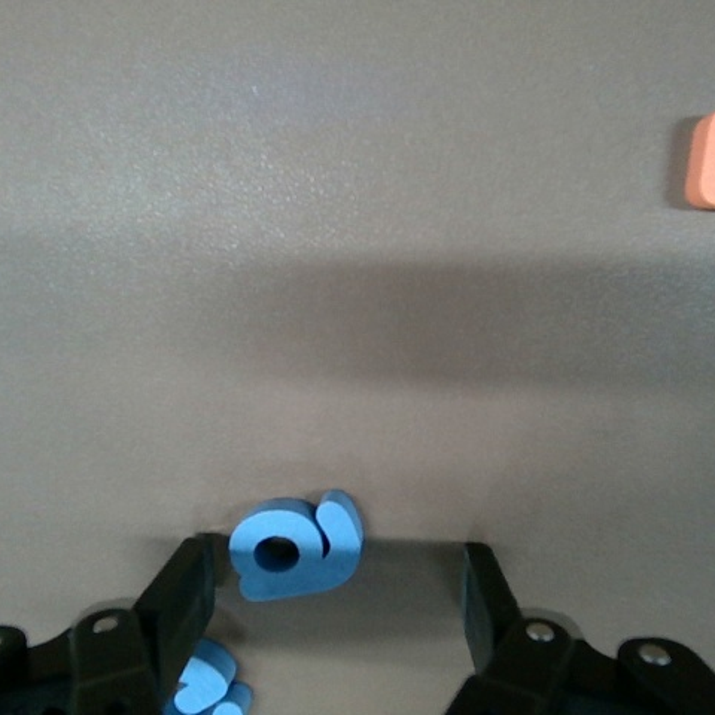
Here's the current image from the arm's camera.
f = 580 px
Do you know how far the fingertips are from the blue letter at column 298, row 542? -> 0.028 m.
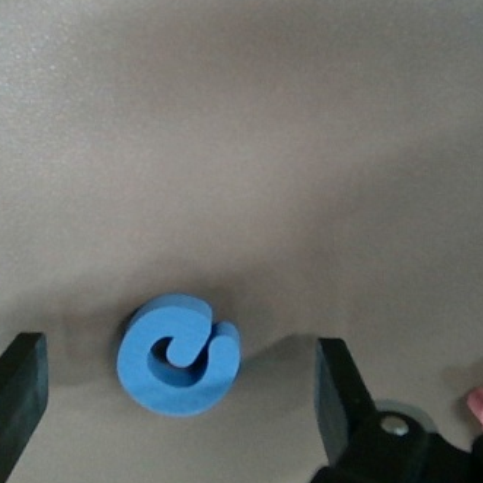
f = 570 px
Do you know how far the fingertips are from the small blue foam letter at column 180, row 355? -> 0.018 m.
